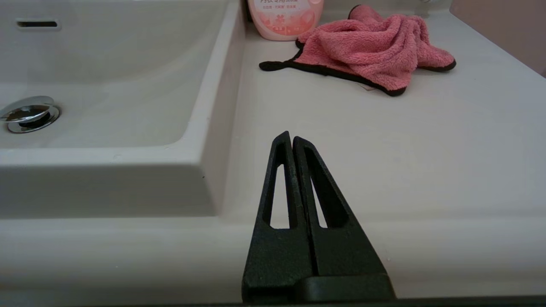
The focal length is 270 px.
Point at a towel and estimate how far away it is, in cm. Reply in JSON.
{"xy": [367, 51], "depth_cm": 30.2}
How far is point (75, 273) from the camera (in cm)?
17.3
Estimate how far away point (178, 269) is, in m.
0.173
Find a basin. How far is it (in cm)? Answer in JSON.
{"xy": [106, 85], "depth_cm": 42.7}
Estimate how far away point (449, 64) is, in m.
0.327
